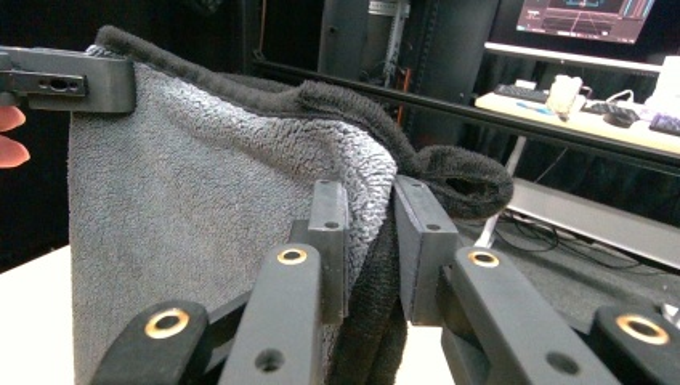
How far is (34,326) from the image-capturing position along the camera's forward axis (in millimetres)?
388

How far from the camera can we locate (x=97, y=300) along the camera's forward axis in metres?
0.181

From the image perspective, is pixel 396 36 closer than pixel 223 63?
No

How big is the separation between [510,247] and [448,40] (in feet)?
3.269

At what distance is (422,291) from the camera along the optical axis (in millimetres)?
77

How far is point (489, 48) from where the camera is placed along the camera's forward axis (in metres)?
1.323

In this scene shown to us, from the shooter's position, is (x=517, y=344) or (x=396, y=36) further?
(x=396, y=36)

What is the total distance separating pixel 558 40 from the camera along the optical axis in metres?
1.248

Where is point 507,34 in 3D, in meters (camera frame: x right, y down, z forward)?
(0.639, -0.599, 1.315)

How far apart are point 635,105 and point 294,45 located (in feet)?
4.104

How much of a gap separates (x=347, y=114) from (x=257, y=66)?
4.459ft

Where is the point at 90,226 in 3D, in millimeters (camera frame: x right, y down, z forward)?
(-126, 18, 175)

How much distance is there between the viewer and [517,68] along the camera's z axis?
1.704 m

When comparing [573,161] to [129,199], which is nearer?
[129,199]

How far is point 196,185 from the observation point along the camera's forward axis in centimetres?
14.5

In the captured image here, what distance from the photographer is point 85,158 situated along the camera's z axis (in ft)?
0.556

